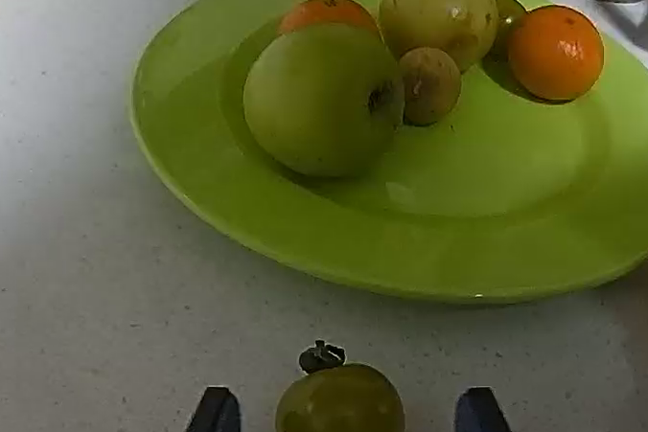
the green apple at (324, 87) est. width	2 inches
the round lime-green plate at (510, 200) camera range	8 inches
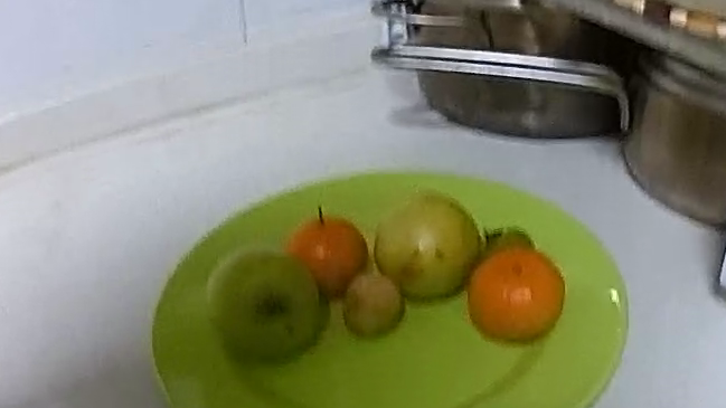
the green fruit at (266, 306) est. width	2 inches
the smooth orange oval fruit at (515, 292) camera range	12 inches
